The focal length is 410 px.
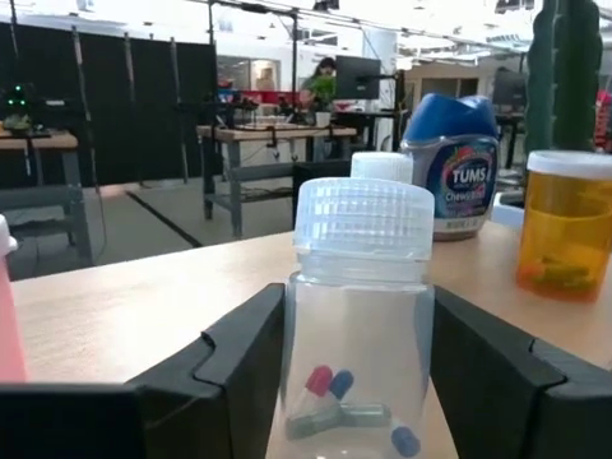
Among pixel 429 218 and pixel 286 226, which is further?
pixel 286 226

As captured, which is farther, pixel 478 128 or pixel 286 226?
pixel 286 226

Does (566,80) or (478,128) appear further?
(566,80)

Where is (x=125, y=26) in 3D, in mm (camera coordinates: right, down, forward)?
(-1784, -2015, 4148)

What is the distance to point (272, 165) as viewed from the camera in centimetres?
334.3

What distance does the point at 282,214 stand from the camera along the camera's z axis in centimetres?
376.7

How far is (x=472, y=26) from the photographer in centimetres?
486.6

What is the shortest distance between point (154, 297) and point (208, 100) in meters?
3.70

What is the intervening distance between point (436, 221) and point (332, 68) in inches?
145.85

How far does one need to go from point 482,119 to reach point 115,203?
436.2cm

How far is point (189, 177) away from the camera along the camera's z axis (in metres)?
4.84

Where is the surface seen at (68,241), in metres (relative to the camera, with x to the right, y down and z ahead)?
(-1.672, 0.086, 2.957)

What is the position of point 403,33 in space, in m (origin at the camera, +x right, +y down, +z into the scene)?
(1.128, -2.258, 4.718)

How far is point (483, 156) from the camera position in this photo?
25.8 cm

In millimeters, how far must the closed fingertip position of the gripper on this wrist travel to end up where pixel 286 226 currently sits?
3396

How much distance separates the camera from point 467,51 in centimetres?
496.0

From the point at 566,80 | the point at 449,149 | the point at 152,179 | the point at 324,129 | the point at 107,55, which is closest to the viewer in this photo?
the point at 449,149

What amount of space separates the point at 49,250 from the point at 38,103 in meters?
0.96

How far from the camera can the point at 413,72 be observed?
16.023ft

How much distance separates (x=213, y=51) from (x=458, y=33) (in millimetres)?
2877

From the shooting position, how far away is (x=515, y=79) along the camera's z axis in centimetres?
466.0

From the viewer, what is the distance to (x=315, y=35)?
4.42 metres

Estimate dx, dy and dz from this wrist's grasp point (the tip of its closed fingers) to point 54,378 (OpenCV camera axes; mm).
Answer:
(-95, 28, 26)

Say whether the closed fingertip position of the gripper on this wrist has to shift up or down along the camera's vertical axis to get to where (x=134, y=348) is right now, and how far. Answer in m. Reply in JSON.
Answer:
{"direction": "down", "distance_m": 0.023}

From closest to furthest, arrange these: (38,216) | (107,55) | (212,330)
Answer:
(212,330), (38,216), (107,55)

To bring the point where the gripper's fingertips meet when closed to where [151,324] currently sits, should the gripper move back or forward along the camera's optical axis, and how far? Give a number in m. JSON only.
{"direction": "forward", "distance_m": 0.058}

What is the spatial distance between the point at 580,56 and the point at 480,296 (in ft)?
1.04
